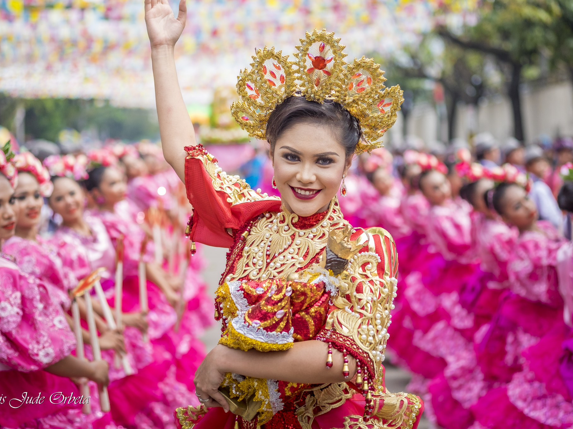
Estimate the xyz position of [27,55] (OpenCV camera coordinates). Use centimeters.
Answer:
(-618, -380, 1532)

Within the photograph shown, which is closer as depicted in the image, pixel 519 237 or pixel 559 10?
pixel 519 237

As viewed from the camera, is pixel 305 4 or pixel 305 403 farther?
pixel 305 4

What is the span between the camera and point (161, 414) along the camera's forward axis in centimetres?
444

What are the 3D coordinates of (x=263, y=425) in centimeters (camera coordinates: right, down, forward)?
(-7, 67, 204)

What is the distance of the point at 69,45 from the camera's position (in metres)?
14.3

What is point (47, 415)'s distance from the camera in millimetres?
3091

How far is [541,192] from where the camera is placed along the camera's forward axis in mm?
6218

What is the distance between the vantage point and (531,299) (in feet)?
14.2

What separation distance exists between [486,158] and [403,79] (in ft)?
79.7

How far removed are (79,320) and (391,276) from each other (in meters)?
2.21

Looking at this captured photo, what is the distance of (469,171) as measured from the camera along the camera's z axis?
18.2ft

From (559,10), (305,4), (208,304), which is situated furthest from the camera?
(559,10)

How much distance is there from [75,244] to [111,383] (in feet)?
3.09

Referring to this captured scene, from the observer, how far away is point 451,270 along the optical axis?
600 centimetres

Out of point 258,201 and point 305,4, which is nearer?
point 258,201

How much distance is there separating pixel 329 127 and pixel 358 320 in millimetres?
594

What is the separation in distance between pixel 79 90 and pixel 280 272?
2423 centimetres

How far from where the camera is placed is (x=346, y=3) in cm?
962

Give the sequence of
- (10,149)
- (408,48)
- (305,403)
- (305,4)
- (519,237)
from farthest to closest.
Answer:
1. (408,48)
2. (305,4)
3. (519,237)
4. (10,149)
5. (305,403)

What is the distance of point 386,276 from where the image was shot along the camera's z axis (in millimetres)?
1906

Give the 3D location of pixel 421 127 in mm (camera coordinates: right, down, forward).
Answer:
(8908, -5780, 42584)

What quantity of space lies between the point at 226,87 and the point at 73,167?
12080 millimetres
